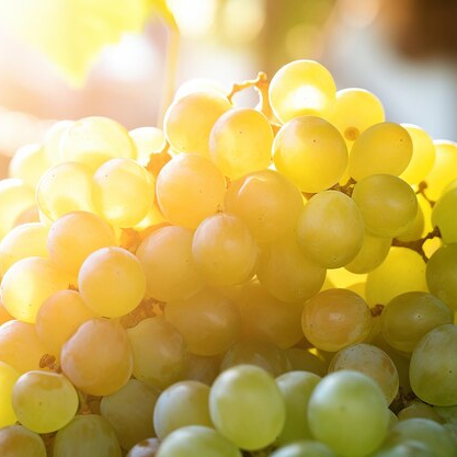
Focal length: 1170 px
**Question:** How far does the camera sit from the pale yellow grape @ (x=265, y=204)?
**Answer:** ~29.8 cm

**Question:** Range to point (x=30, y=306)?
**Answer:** ~31.0 cm

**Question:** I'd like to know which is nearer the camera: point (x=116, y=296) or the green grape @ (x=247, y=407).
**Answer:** the green grape @ (x=247, y=407)

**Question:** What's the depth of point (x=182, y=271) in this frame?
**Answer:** ~29.8 cm

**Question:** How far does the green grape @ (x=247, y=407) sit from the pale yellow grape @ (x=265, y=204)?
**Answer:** ~6.6 cm

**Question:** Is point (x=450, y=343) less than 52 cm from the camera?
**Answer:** yes

